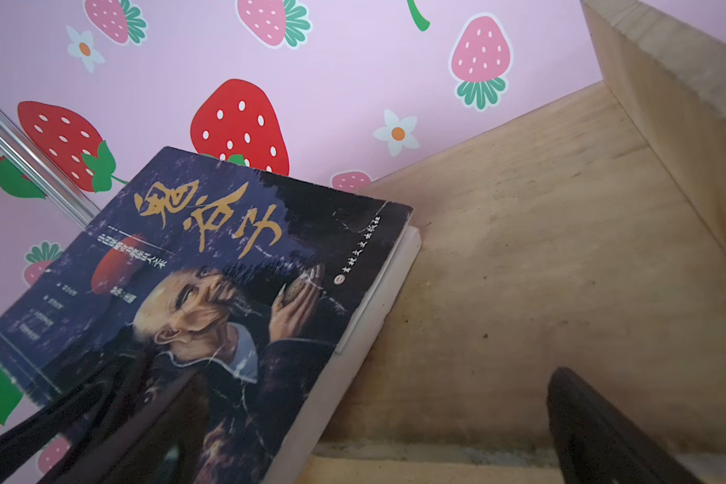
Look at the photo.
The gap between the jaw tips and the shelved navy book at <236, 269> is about 0.103 m.
